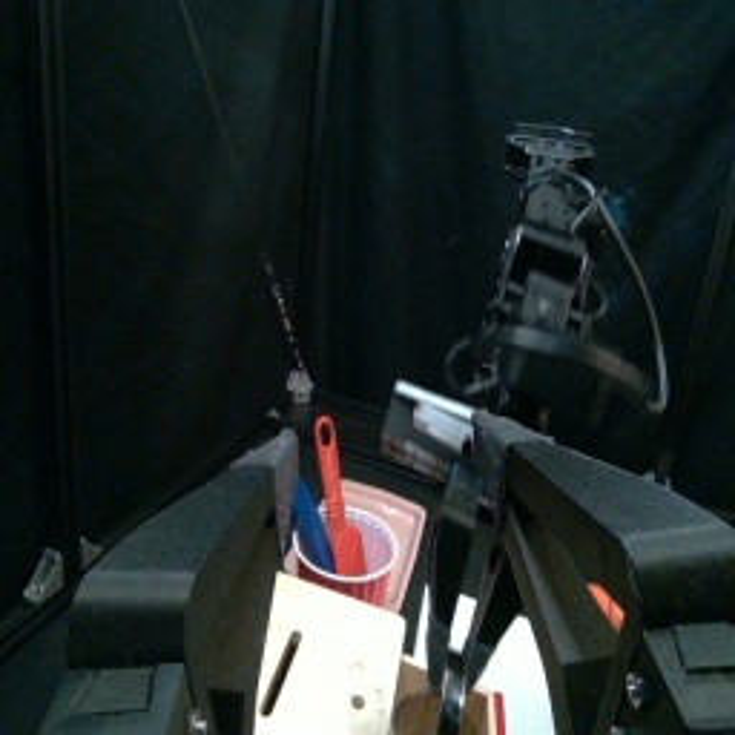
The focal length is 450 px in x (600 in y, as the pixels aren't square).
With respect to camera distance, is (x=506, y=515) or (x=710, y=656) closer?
(x=710, y=656)

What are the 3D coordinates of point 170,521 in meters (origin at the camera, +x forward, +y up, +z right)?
(0.093, -0.024, -0.041)

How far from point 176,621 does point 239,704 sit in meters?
0.037

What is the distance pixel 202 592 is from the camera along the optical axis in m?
0.080

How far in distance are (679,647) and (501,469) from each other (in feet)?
0.186

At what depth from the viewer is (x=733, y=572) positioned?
0.070 m

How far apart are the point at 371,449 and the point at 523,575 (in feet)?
1.960

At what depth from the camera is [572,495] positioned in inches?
3.49

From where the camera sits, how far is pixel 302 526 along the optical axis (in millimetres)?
340

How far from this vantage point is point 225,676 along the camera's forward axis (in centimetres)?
10.1

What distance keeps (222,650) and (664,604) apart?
9.1cm

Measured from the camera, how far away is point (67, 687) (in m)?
0.071

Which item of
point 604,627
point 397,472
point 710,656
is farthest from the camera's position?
point 397,472

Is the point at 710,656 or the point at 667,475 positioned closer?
the point at 710,656

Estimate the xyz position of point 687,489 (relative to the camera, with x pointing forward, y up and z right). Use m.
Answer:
(0.758, -0.154, 0.547)

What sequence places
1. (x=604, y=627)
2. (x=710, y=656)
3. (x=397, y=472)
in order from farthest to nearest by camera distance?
(x=397, y=472) → (x=604, y=627) → (x=710, y=656)

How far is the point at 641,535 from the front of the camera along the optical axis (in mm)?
74

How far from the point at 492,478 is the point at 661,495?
5.1cm

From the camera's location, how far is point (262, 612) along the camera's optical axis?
112 millimetres

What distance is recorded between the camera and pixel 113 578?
0.250 ft

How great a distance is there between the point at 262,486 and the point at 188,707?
0.143ft

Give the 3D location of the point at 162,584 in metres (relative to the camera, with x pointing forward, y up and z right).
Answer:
(0.075, -0.027, -0.034)

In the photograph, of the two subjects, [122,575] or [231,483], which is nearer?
[122,575]
